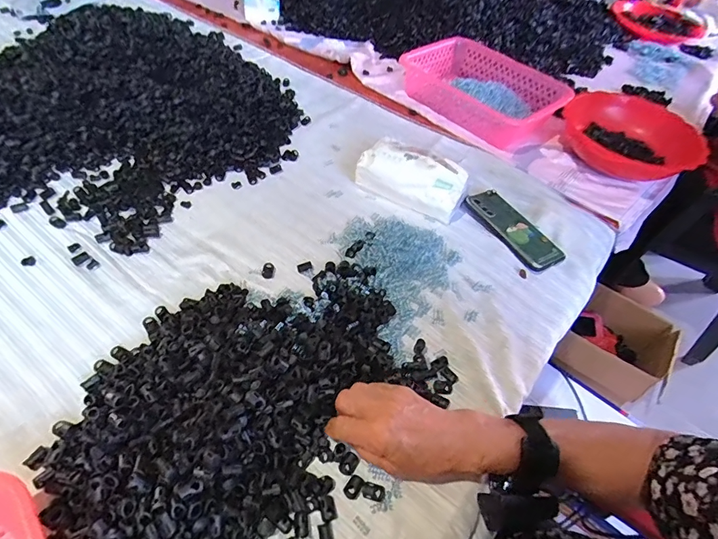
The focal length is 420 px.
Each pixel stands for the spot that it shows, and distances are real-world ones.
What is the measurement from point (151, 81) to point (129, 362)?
0.495 m

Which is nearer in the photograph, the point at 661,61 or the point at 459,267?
the point at 459,267

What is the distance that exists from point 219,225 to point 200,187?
92mm

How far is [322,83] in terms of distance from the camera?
2.838 feet

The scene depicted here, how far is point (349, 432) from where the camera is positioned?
1.200ft

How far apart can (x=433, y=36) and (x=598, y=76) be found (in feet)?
1.447

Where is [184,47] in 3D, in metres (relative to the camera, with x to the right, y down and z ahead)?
(-0.347, -0.441, 0.830)

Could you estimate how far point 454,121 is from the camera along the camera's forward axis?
829 mm

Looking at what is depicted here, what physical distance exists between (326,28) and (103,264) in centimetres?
79.4

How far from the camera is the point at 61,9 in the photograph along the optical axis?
100.3 cm

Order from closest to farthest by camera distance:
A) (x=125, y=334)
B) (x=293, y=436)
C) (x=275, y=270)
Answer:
(x=293, y=436), (x=125, y=334), (x=275, y=270)

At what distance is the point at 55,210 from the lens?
1.921 ft

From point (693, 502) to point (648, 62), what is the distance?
123.5 centimetres

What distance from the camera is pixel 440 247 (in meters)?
0.602

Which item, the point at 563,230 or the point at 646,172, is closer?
the point at 563,230

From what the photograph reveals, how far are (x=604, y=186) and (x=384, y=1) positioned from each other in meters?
0.670

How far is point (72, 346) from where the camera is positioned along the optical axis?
1.538 ft

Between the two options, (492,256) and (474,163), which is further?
(474,163)

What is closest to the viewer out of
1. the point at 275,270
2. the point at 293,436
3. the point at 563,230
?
the point at 293,436

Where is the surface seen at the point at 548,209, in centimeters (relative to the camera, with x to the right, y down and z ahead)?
(29.9, -9.5, 66.0)

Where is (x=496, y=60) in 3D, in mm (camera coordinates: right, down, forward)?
(286, -435, 868)

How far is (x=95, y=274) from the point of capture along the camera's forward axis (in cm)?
52.2

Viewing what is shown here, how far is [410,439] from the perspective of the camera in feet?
1.148
